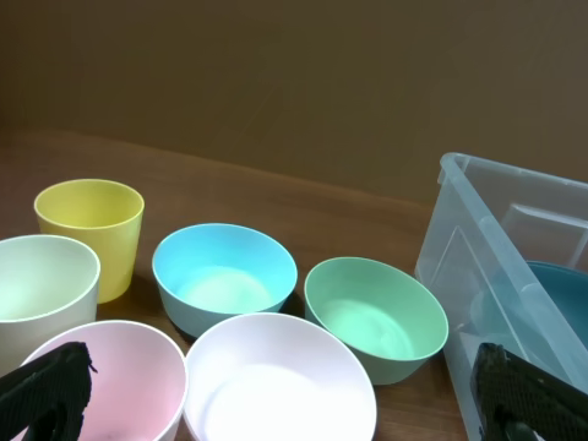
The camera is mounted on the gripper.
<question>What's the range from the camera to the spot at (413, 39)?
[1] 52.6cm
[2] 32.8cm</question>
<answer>1</answer>
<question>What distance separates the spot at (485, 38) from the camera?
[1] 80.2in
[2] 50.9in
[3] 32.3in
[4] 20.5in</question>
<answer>4</answer>
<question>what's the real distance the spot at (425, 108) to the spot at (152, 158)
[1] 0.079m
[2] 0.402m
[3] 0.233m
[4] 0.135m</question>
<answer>2</answer>
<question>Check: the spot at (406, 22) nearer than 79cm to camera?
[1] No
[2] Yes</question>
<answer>2</answer>
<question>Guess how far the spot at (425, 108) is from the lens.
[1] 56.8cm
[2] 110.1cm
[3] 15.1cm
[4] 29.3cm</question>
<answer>1</answer>
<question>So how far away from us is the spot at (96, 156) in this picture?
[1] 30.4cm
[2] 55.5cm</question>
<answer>2</answer>
